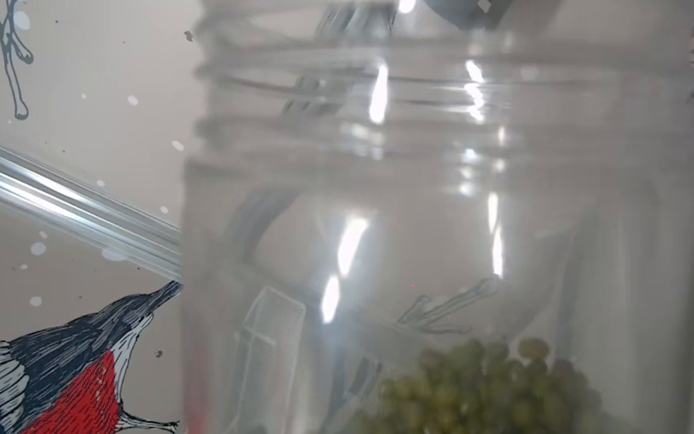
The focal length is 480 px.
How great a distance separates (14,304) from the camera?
51.7cm

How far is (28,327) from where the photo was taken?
1.676ft

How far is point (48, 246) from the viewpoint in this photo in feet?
1.872

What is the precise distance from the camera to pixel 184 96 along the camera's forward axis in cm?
54.0

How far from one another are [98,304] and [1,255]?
0.326 feet

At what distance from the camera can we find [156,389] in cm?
52.8

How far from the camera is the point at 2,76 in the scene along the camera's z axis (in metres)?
0.541

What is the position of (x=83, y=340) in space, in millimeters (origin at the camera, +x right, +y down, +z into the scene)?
(-252, 110, 525)

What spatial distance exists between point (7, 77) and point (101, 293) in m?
0.230

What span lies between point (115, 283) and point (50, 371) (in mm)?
109

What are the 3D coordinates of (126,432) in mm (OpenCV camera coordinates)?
(-196, 182, 490)

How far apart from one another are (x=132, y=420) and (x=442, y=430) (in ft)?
1.555

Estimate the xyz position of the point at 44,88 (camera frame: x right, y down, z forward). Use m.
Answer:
(-0.310, -0.129, 0.545)

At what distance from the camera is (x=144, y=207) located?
61.4cm

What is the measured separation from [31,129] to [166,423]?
328 mm

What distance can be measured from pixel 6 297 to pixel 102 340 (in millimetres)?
93

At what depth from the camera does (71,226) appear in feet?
1.937

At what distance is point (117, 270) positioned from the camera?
592 millimetres
